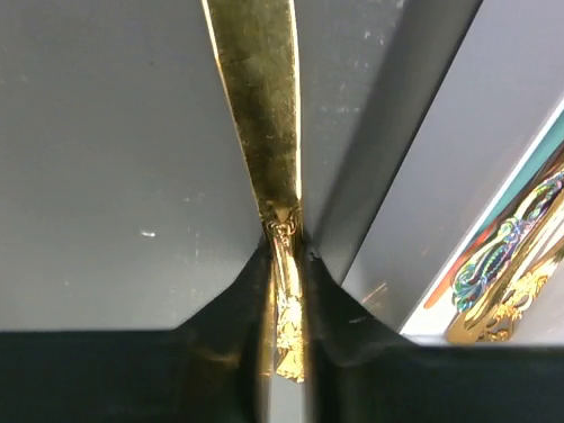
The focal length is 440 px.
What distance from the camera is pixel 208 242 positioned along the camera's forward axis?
0.143m

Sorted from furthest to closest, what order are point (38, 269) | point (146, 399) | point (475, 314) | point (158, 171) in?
point (475, 314), point (38, 269), point (158, 171), point (146, 399)

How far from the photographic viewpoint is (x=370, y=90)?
0.111 metres

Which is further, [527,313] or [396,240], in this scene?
[527,313]

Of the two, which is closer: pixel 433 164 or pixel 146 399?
pixel 146 399

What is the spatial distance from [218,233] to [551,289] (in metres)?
0.127

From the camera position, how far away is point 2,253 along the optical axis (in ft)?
0.449

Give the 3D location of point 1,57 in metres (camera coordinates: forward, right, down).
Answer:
(0.096, -0.062, -0.034)

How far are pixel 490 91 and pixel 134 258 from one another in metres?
0.114

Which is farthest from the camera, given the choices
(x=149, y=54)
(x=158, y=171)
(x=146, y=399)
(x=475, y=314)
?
(x=475, y=314)

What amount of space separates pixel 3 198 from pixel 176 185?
4.8cm

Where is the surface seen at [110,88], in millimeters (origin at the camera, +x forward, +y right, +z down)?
(104, -41, -29)

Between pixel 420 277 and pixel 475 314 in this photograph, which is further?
pixel 475 314

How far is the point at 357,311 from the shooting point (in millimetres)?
89

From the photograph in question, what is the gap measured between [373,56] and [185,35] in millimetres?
45

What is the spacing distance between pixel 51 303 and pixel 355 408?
14.6 cm

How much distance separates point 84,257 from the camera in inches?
5.57

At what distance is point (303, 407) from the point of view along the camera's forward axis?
0.769 ft

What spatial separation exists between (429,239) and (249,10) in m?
0.069

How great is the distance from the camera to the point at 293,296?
0.153m

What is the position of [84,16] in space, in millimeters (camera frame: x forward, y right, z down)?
(92, -42, -42)

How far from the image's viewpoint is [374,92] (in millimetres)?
112

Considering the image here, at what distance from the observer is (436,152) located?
11.2cm
